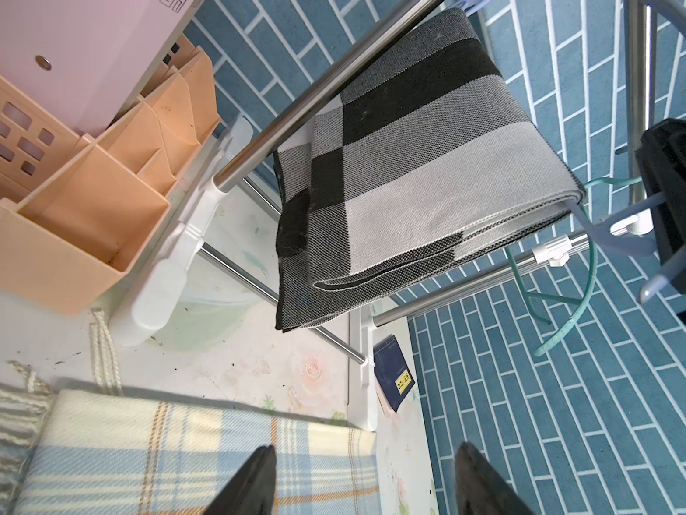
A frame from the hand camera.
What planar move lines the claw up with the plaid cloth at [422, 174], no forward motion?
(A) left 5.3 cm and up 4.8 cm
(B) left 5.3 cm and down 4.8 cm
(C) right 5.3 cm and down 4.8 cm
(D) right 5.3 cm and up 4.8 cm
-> D
